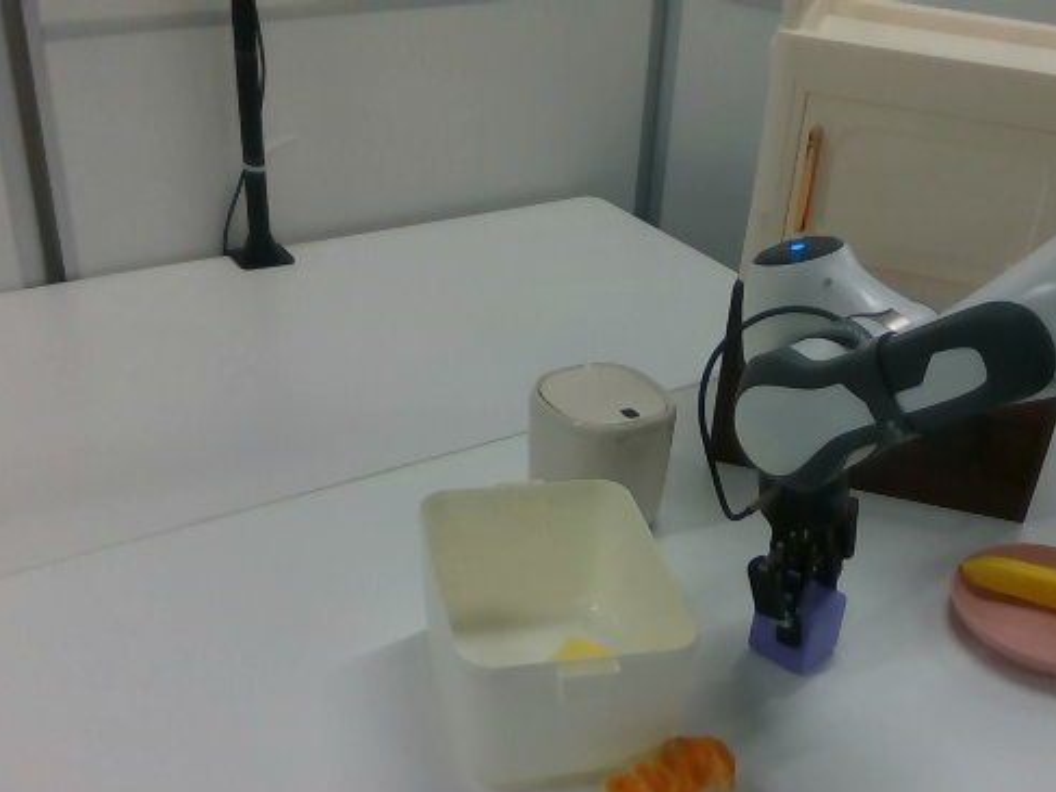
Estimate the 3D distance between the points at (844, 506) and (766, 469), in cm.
18.9
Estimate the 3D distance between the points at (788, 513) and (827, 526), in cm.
3.4
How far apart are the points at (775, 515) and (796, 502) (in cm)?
2.7
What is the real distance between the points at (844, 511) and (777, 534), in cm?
5.8
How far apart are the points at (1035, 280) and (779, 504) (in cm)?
36.1
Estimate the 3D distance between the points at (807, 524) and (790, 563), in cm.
4.2
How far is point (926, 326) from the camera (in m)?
0.800
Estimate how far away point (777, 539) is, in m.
1.096
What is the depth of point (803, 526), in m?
1.077
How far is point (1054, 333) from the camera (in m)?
0.746
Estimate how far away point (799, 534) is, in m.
1.092
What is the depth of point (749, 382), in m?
0.905
